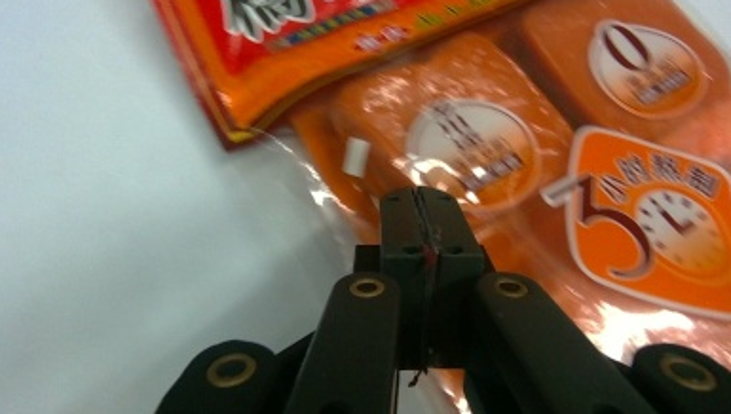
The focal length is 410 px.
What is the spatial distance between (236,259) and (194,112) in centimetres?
5.4

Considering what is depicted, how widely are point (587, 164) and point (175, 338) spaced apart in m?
0.116

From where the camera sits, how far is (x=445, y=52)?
0.380 ft

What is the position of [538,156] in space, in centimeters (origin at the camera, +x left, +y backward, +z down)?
(-4.1, -9.7, -1.2)

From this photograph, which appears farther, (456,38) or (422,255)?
(456,38)

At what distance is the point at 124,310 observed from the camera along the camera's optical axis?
0.380 ft

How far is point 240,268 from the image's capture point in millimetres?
121

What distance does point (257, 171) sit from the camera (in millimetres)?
133

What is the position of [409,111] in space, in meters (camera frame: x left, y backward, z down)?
(-0.011, -0.103, -0.024)

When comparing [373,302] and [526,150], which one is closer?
[373,302]

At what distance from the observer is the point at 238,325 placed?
115 mm

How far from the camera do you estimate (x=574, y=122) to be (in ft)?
0.341

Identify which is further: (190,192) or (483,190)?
(190,192)

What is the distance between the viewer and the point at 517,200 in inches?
3.71

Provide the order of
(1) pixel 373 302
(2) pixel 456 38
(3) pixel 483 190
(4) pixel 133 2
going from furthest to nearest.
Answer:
(4) pixel 133 2
(2) pixel 456 38
(3) pixel 483 190
(1) pixel 373 302

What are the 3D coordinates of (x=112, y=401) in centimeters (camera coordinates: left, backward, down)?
(6.5, -10.7, 5.0)

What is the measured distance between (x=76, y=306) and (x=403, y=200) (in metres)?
0.096

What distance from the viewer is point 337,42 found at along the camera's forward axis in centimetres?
13.8

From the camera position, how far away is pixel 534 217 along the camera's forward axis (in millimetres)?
92

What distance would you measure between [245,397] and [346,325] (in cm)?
1.7

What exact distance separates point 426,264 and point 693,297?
62mm

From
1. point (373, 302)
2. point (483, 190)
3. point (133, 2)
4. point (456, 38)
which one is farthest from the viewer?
point (133, 2)

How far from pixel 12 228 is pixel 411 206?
0.389 ft
